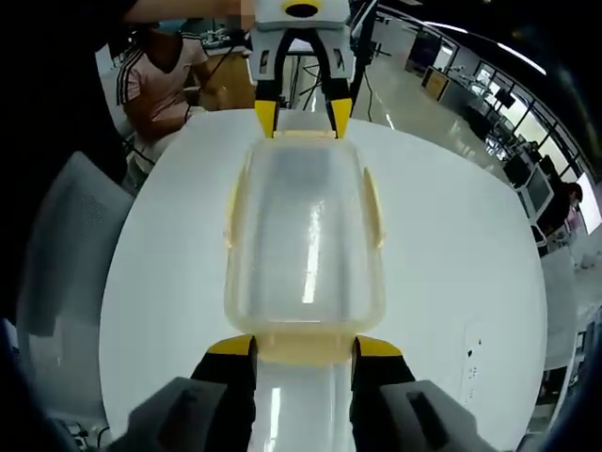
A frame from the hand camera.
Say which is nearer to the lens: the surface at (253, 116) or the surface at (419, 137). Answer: the surface at (253, 116)
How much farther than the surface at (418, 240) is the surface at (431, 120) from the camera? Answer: 174.2 cm
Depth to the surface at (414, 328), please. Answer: 21.2 cm
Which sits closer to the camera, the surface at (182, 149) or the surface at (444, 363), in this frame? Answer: the surface at (444, 363)
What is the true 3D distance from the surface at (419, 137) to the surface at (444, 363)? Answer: 229.8 cm
